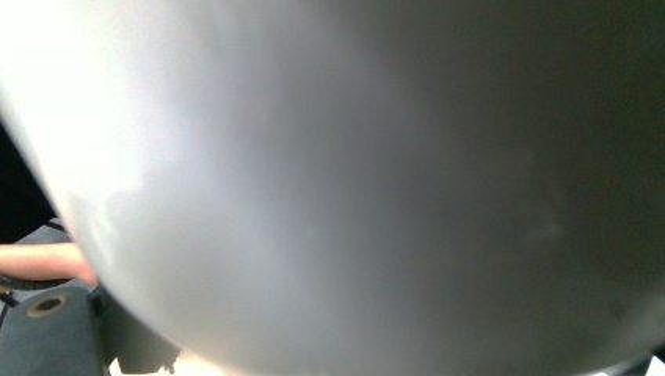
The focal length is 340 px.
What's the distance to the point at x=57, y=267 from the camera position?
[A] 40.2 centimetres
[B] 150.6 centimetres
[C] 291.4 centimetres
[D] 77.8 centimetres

[A]

